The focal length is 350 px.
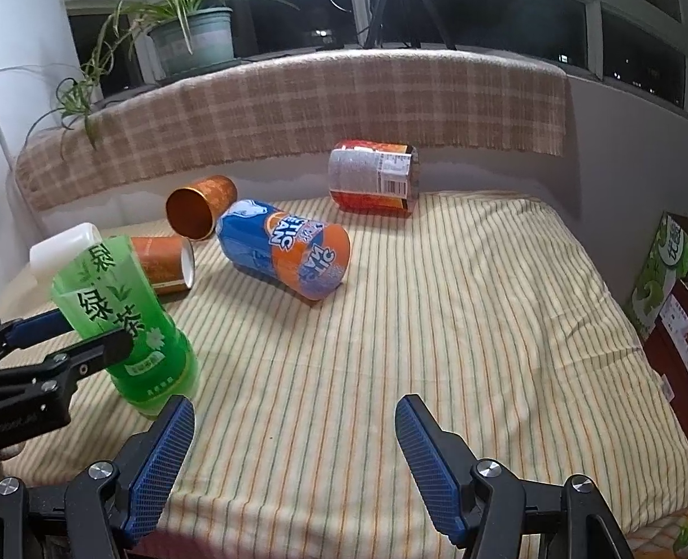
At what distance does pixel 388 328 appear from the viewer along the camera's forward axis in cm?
26.6

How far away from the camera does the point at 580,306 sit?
264mm

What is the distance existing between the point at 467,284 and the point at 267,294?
180 millimetres

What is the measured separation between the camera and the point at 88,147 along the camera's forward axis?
0.41 meters

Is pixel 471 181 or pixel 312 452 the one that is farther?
pixel 471 181

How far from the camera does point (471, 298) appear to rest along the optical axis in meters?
0.28

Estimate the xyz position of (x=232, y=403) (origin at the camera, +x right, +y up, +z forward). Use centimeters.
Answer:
(-7.5, -8.4, 21.8)

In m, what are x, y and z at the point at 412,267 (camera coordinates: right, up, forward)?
(0.064, 0.012, 0.324)

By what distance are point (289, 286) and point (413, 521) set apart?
0.20m

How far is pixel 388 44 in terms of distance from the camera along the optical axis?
943 mm

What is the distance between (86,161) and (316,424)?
1.772 feet

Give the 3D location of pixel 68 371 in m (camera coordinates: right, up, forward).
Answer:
(-0.121, -0.039, 0.114)

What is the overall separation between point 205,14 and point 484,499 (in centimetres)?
62.5

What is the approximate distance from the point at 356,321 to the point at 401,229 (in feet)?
0.48

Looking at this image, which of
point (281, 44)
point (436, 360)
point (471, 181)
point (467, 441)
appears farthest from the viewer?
point (281, 44)

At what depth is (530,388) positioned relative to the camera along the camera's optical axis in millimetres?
205

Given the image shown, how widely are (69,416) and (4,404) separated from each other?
0.03m

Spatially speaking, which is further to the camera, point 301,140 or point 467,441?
point 301,140

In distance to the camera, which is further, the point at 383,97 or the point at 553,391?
the point at 383,97

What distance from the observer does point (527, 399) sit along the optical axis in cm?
19.8

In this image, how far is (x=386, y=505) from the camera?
0.525 ft

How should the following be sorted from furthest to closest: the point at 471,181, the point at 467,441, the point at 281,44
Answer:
the point at 281,44
the point at 471,181
the point at 467,441

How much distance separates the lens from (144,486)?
6.2 centimetres
